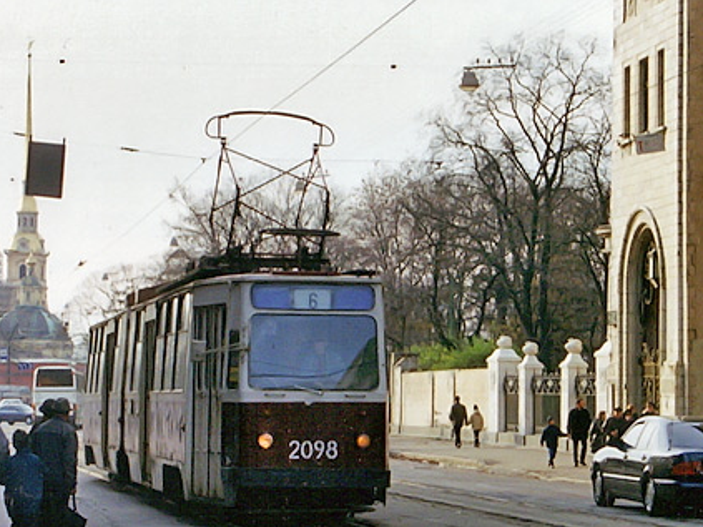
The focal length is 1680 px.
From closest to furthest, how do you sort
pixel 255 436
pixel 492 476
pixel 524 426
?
1. pixel 255 436
2. pixel 492 476
3. pixel 524 426

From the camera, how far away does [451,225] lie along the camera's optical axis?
65943 mm

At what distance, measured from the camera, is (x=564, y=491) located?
31.9m

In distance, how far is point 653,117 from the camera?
43992mm

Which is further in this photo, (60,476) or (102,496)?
(102,496)

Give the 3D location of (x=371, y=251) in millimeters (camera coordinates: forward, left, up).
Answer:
(77650, -916, 535)

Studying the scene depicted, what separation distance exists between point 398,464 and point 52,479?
1156 inches

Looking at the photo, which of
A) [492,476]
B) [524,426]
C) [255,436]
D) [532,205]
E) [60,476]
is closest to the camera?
[60,476]

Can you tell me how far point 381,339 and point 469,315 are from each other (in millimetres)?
59223

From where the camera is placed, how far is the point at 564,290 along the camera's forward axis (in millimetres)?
71043

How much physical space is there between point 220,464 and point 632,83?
92.7 ft

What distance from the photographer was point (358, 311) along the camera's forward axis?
66.0 feet

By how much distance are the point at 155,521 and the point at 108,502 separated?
4314mm

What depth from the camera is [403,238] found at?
77.7 m

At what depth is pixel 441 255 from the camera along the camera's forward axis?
70495mm

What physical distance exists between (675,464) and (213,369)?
6.88 meters

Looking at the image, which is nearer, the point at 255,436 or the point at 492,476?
the point at 255,436

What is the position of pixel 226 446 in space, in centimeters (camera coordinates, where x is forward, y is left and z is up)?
(1946, 144, -212)

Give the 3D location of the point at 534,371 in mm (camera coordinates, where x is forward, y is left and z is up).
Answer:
(55034, -5949, -3519)

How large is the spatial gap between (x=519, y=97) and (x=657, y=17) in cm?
1949

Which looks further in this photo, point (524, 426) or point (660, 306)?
point (524, 426)

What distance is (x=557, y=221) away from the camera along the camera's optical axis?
219 ft

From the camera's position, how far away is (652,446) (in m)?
24.1
